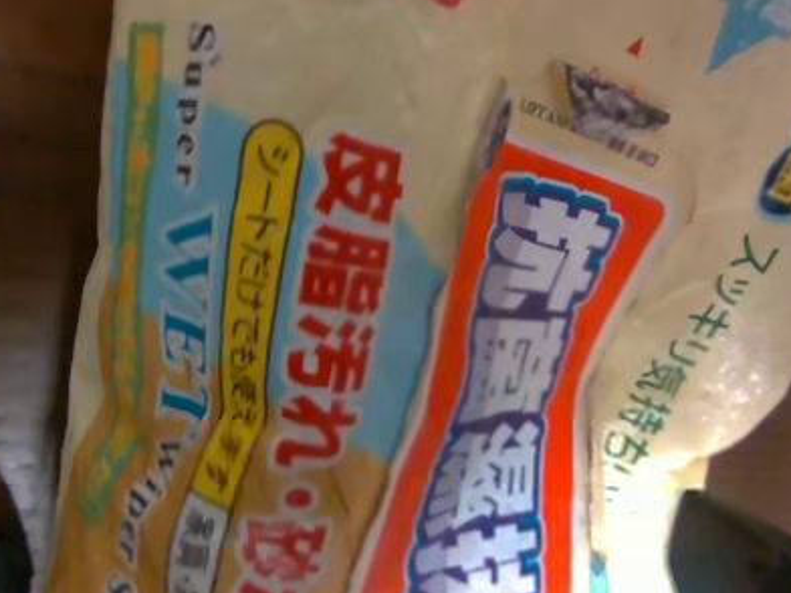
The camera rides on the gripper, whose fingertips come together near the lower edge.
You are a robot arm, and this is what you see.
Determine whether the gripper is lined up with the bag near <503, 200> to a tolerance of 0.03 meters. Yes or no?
no
